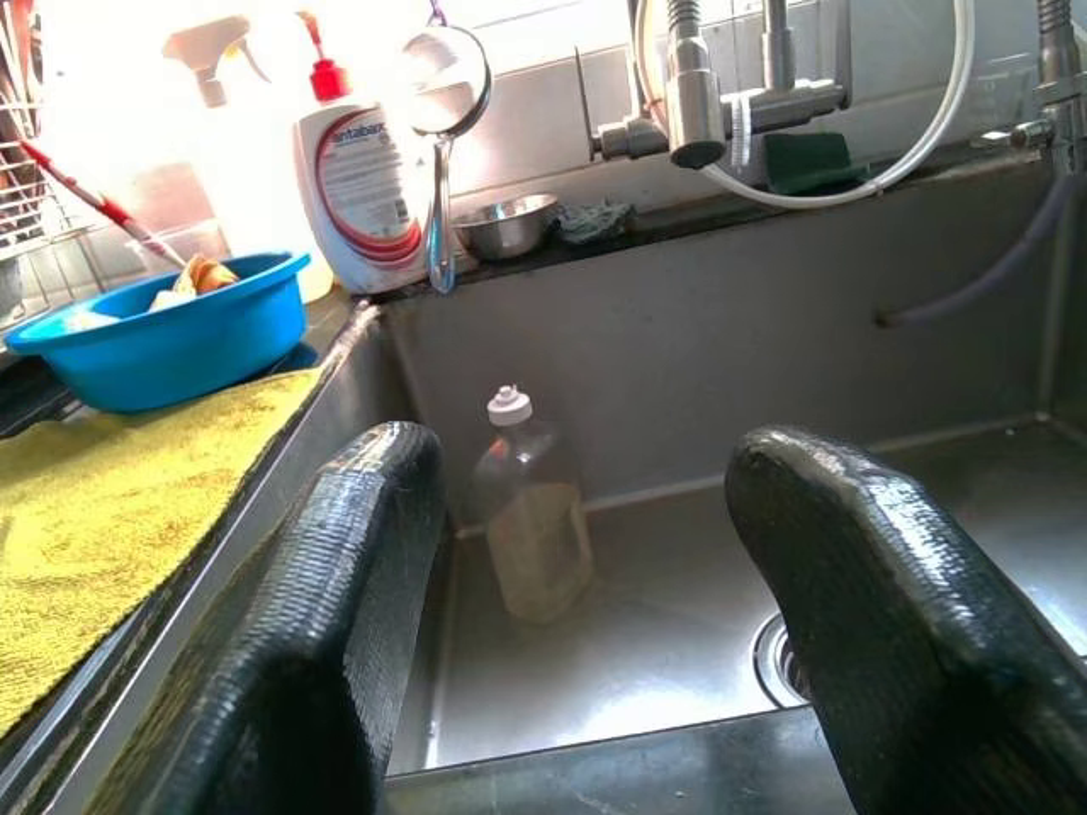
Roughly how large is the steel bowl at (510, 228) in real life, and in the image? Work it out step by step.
Actual span ≈ 7.2 cm
Edges: (461, 241), (555, 218)
Span in pixels = sqrt((555 - 461)^2 + (241 - 218)^2) = 97 px
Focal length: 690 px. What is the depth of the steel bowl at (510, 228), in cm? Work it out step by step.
Distance = focal length * actual span / span in pixels = 690 * 7.2 / 97 = 51.2 cm
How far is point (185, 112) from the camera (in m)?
0.50
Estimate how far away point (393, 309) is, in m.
0.52
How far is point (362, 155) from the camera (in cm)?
48.1
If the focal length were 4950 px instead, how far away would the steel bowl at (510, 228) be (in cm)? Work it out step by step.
Distance = focal length * actual span / span in pixels = 4950 * 7.2 / 97 = 367.4 cm
